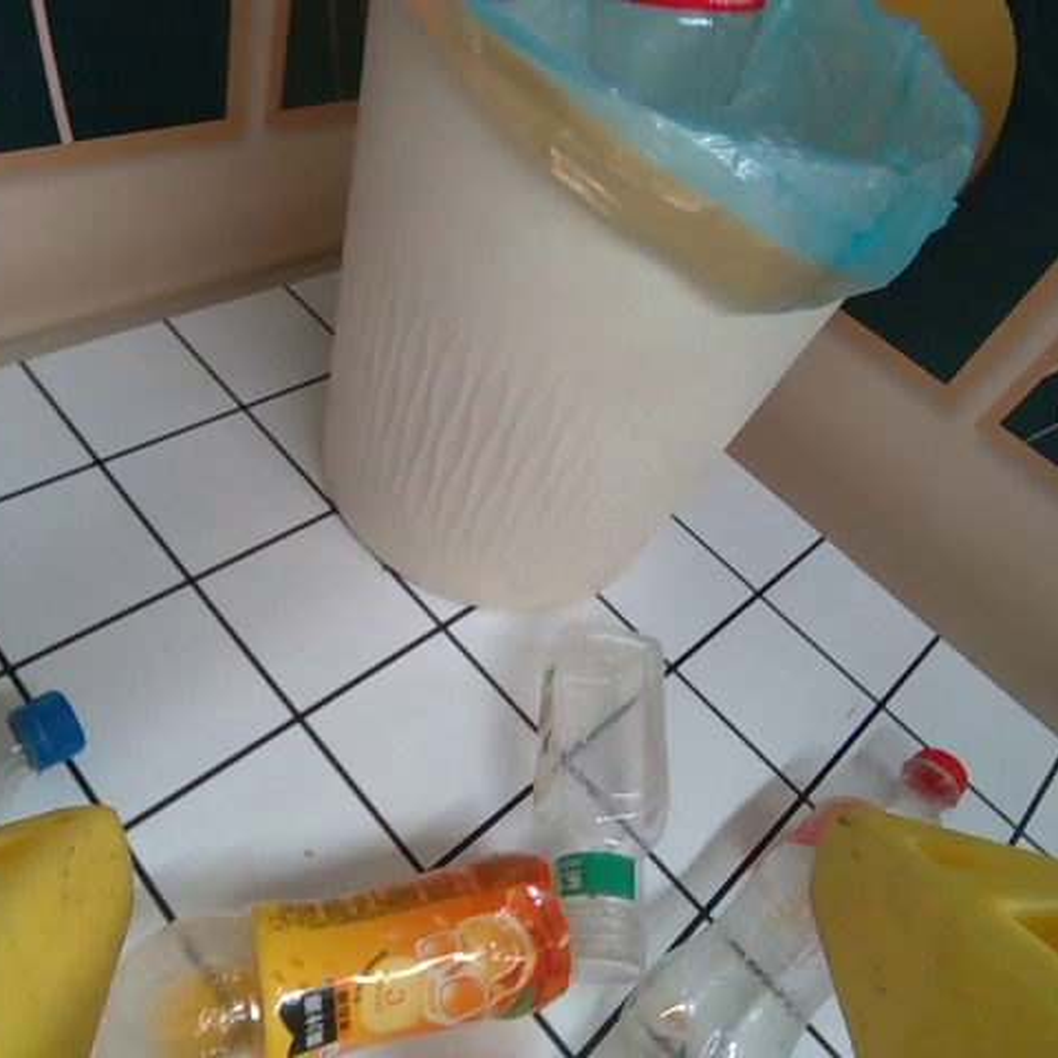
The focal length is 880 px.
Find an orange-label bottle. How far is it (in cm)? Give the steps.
Position in the image: (455, 946)
Edge pixels: (261, 986), (566, 925)
Size in pixels = √((566 − 261)² + (986 − 925)²) = 311 px
Physical size ≈ 12.0 cm
Distance from the camera = focal length × physical size / size in pixels = 880 × 12.0 / 311 = 34.0 cm
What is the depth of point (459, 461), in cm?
41.5
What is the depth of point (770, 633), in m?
0.56
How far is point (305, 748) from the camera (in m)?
0.43
